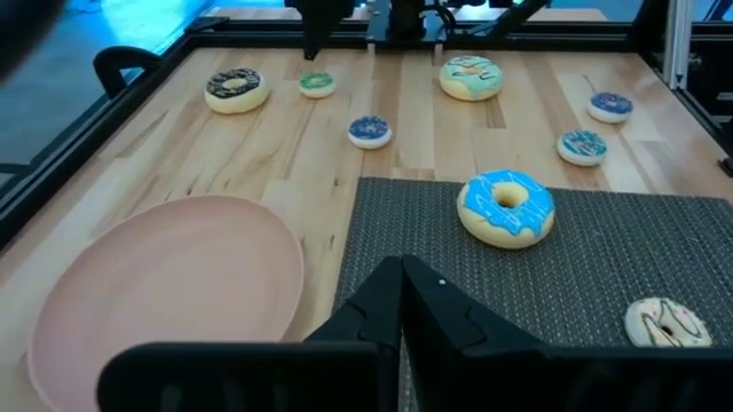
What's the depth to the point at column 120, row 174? The camera is 40.9 centimeters from the point at column 120, row 174.
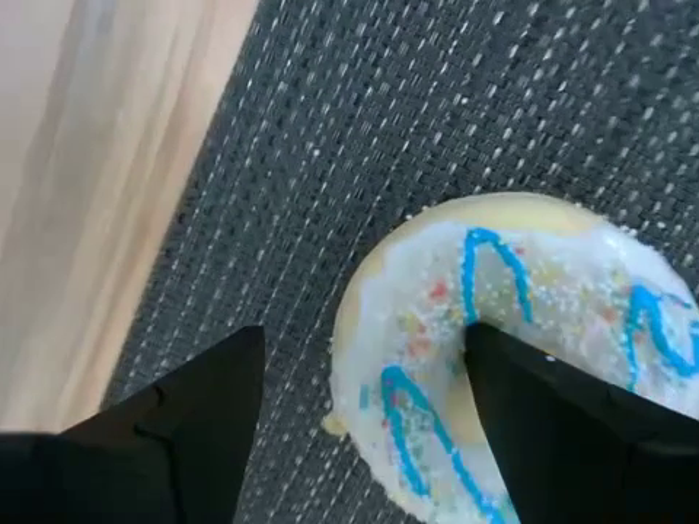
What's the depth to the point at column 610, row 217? The camera is 12.3 centimeters from the point at column 610, row 217.
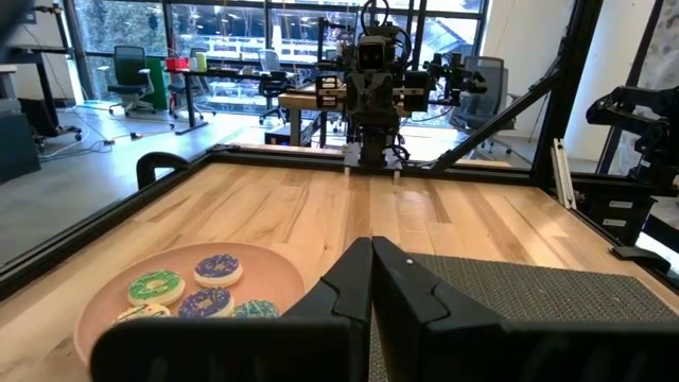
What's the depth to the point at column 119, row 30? The camera is 408.2 centimeters from the point at column 119, row 30.
